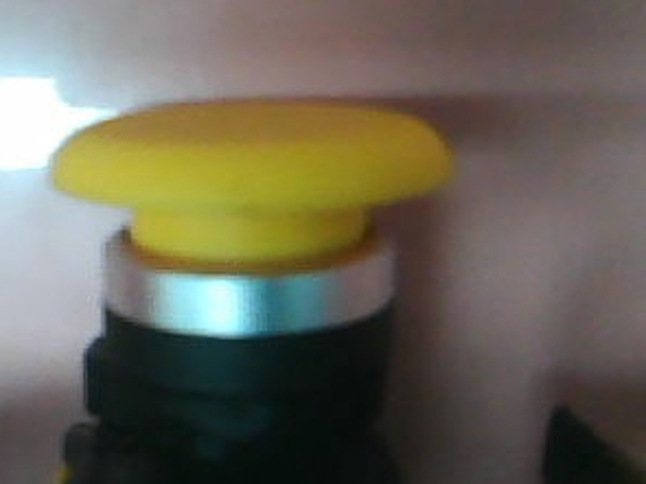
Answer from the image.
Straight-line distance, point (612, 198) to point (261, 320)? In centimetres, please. 5.4 centimetres
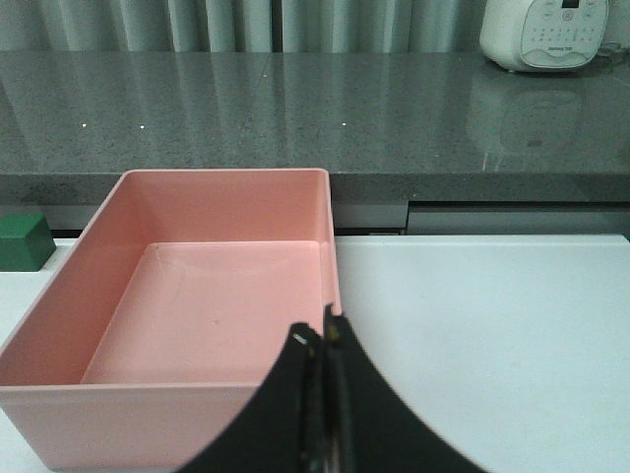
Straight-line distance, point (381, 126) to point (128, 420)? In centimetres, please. 52.9 centimetres
